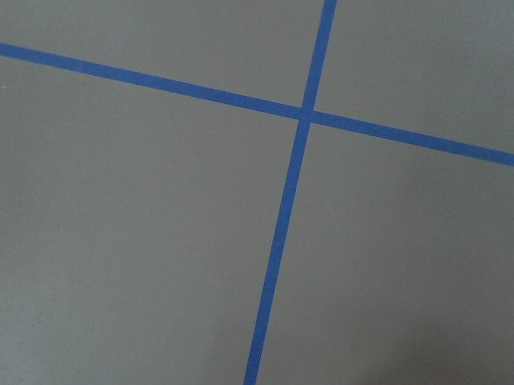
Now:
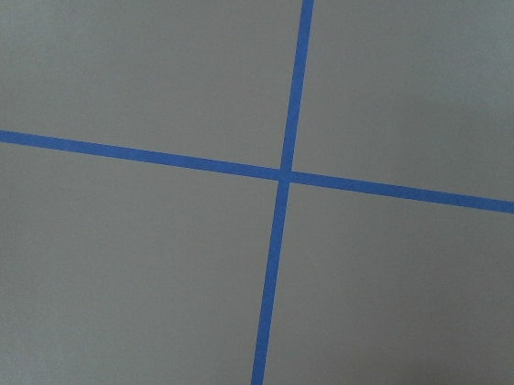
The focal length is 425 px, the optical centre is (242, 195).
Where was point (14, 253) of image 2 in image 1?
[19, 175]
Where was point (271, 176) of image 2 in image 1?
[292, 114]
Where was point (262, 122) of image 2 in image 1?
[287, 57]
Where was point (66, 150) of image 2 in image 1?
[79, 71]
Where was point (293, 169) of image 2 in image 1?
[315, 108]
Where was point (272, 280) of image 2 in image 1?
[284, 222]
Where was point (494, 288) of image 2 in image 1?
[512, 247]
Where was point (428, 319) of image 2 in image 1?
[441, 274]
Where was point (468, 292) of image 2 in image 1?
[485, 249]
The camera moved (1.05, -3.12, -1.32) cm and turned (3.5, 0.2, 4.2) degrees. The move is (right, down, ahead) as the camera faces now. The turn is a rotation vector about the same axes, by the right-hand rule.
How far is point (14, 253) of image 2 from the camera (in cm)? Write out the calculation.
Same point in image 1: (19, 175)
Lens distortion: small
Without the rotation = (19, 175) rotated by (-3.5, -0.2, -4.2) degrees = (17, 217)
Disparity in y = 217 − 253 = -36 px
Pixels from centre = 217 − 195 = 22 px
Depth = (focal length × move down − pixels from centre × move ahead) / disparity = (425 × (-3.12) − 22 × (-1.32)) / (-36) = (-1326 − (-29.04)) / (-36) = -1296.96 / (-36) = 36.0 cm
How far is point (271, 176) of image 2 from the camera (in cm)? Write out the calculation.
Same point in image 1: (292, 114)
Lens distortion: small
Without the rotation = (292, 114) rotated by (-3.5, -0.2, -4.2) degrees = (285, 137)
Disparity in y = 137 − 176 = -39 px
Pixels from centre = 137 − 195 = -58 px
Depth = (focal length × move down − pixels from centre × move ahead) / disparity = (425 × (-3.12) − (-58) × (-1.32)) / (-39) = (-1326 − 76.56) / (-39) = -1402.56 / (-39) = 36.0 cm
